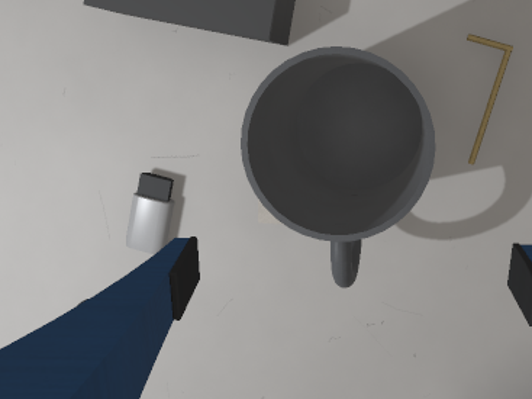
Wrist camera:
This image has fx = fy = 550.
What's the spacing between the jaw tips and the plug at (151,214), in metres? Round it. 0.24 m
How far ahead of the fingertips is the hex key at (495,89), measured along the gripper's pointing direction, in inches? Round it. 7 in
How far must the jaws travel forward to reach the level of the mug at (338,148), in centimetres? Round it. 19 cm
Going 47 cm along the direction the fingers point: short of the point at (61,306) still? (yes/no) no
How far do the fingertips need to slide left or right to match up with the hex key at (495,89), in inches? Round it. right by 3 in
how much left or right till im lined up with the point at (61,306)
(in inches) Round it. left by 8 in
